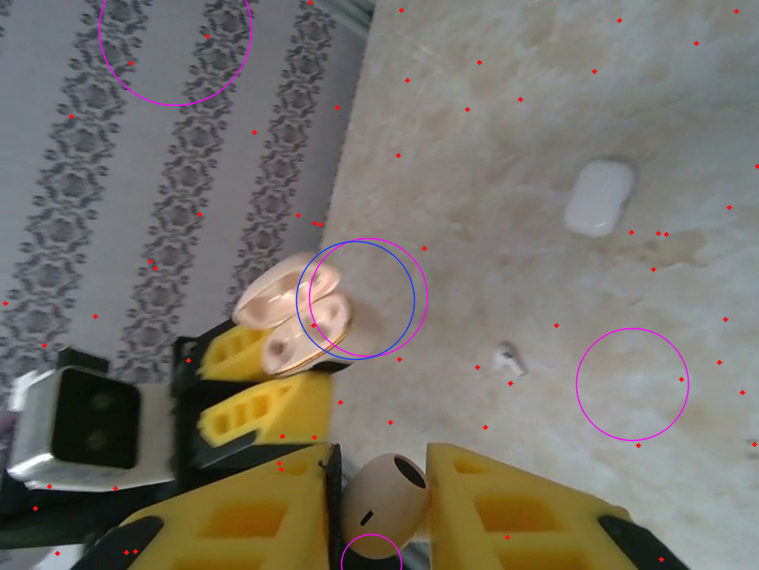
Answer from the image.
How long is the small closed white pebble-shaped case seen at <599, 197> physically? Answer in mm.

61 mm

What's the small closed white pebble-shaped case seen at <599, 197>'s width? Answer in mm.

43 mm

